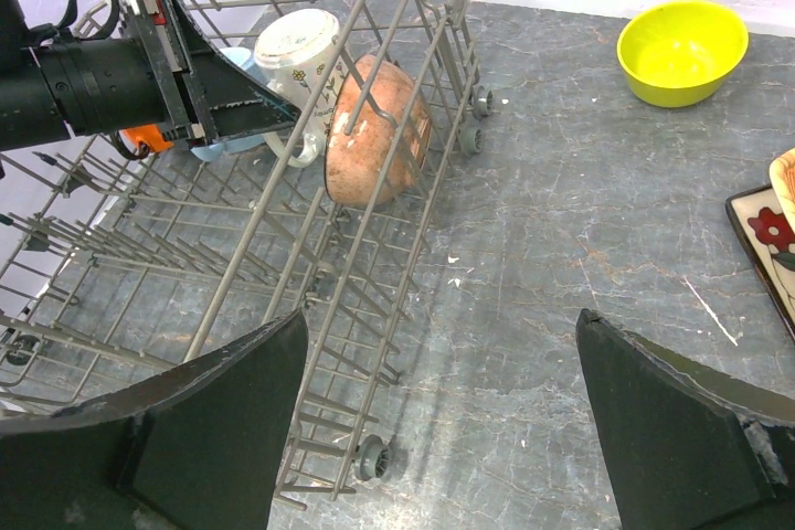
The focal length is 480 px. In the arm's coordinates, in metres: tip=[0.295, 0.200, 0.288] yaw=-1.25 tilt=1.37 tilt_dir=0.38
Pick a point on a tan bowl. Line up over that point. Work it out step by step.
Tan bowl: at (356, 154)
Where the gripper would land: (534, 437)
Offset right in the picture ≈ -0.106 m
Offset up in the picture ≈ 0.192 m
Picture right, in the arm's axes = (cos(yaw), sin(yaw)) = (cos(-1.25), sin(-1.25)) = (0.315, -0.949)
Picture up, in the arm's axes = (-sin(yaw), cos(yaw)) = (0.949, 0.315)
Move = offset right × picture right + offset up × picture up = -0.106 × (0.315, -0.949) + 0.192 × (0.949, 0.315) = (0.149, 0.161) m
New position = tip + move = (0.295, 0.200) + (0.149, 0.161) = (0.444, 0.361) m
Distance to move = √(0.149² + 0.161²) = 0.219 m
Lined up before moving (within 0.02 m)? 0.219 ≥ 0.02, so no
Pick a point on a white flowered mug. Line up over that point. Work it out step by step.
White flowered mug: at (294, 52)
Where the gripper would land: (534, 437)
Offset right in the picture ≈ -0.173 m
Offset up in the picture ≈ 0.316 m
Picture right, in the arm's axes = (cos(yaw), sin(yaw)) = (cos(-1.25), sin(-1.25)) = (0.315, -0.949)
Picture up, in the arm's axes = (-sin(yaw), cos(yaw)) = (0.949, 0.315)
Move = offset right × picture right + offset up × picture up = -0.173 × (0.315, -0.949) + 0.316 × (0.949, 0.315) = (0.245, 0.264) m
New position = tip + move = (0.295, 0.200) + (0.245, 0.264) = (0.540, 0.464) m
Distance to move = √(0.245² + 0.264²) = 0.360 m
Lined up before moving (within 0.02 m)? 0.360 ≥ 0.02, so no
